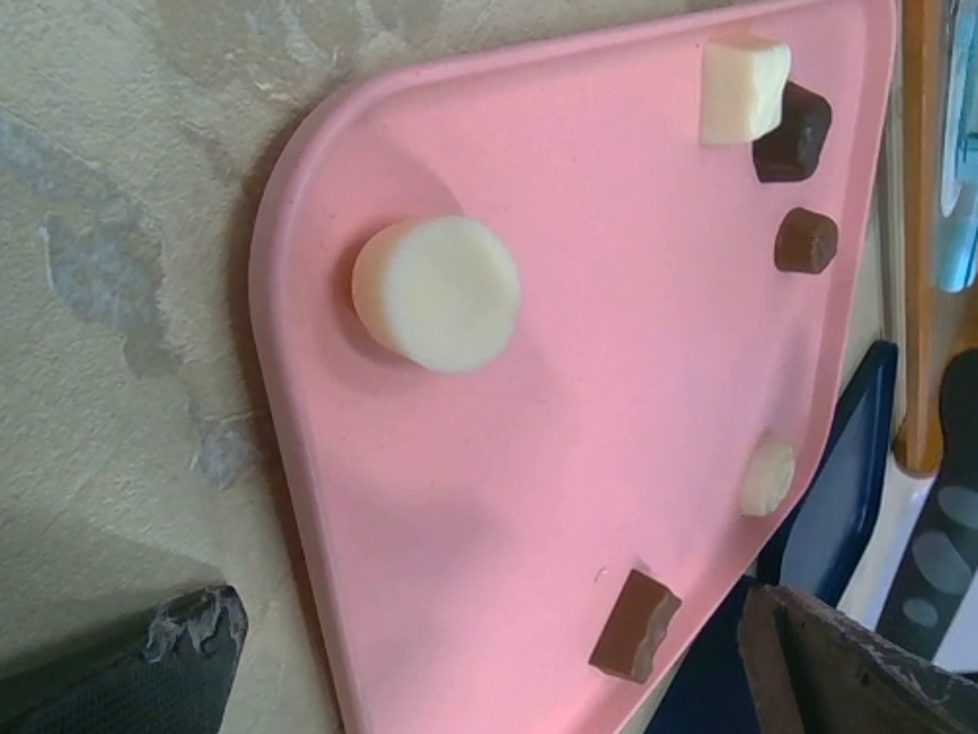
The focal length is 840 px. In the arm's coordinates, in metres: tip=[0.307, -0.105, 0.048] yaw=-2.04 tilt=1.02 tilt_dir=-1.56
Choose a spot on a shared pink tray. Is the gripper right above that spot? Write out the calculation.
Shared pink tray: at (523, 478)
Going straight down, the gripper lands at: (347, 539)
Error right in the picture ≈ 0.060 m
Error up in the picture ≈ -0.010 m (measured parallel to the ground, though from here the point appears above the landing spot)
Picture right, in the arm's axes = (cos(yaw), sin(yaw)) = (cos(-2.04), sin(-2.04)) = (-0.452, -0.892)
Picture up, in the arm's axes = (-sin(yaw), cos(yaw)) = (0.892, -0.452)
Move = error right * picture right + error up * picture up = 0.060 * (-0.452, -0.892) + (-0.010) * (0.892, -0.452) = (-0.036, -0.049) m
New position = tip + move = (0.307, -0.105) + (-0.036, -0.049) = (0.271, -0.154) m
Length of the move = sqrt((-0.036)^2 + (-0.049)^2) = 0.061 m
Lined up (within 0.02 m)? 0.061 >= 0.02, so no
